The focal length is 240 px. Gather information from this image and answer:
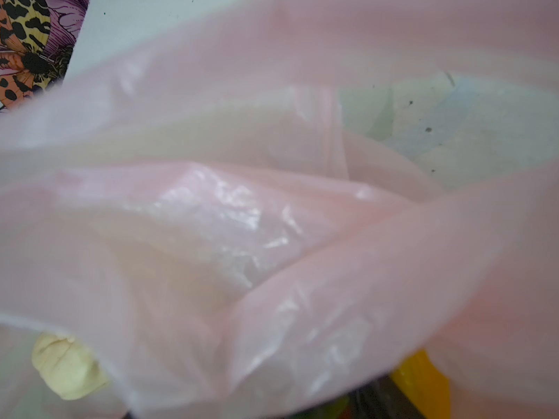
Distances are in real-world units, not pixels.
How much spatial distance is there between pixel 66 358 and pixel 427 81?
269mm

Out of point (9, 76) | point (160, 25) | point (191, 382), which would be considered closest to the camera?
point (191, 382)

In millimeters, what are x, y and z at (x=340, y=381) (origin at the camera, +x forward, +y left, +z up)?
(91, -24, -64)

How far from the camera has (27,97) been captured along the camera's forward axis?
32.8cm

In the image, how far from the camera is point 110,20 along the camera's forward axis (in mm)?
285

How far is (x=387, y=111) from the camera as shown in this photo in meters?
0.151

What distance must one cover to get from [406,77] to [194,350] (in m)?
0.196

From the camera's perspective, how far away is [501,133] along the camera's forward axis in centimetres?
12.8

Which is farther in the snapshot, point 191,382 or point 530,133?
point 530,133

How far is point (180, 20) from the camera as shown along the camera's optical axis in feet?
0.766

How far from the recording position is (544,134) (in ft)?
0.401

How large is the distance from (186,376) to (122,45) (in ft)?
1.072

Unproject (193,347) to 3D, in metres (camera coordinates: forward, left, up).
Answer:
(0.128, 0.049, -0.074)

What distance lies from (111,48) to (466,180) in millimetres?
363

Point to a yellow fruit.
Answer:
(422, 381)

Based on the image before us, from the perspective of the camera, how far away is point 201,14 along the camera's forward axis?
0.730 feet

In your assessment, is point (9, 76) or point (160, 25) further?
point (9, 76)

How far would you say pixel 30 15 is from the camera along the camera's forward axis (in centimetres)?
32.0
